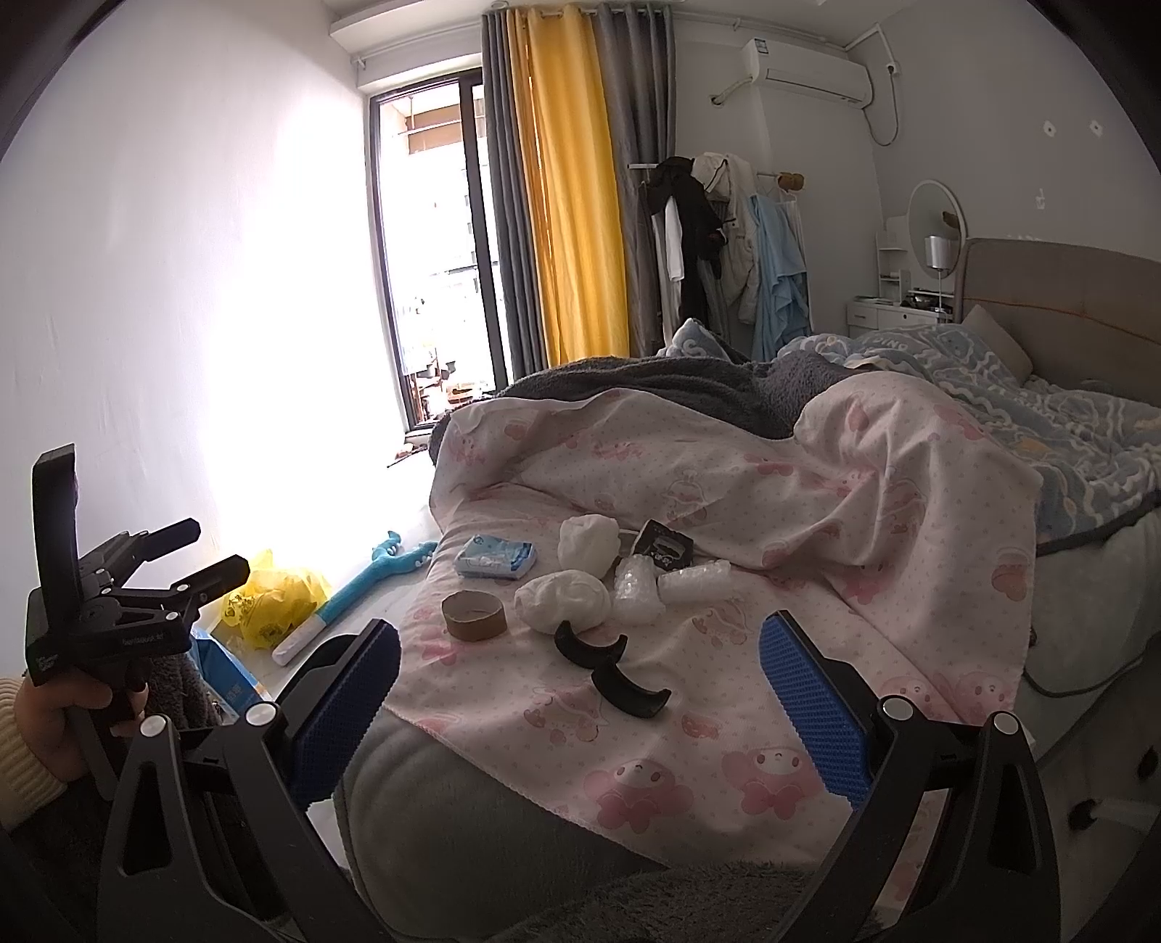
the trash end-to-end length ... 7.4 cm
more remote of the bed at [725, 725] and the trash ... the trash
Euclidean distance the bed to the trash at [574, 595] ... 14.8 cm
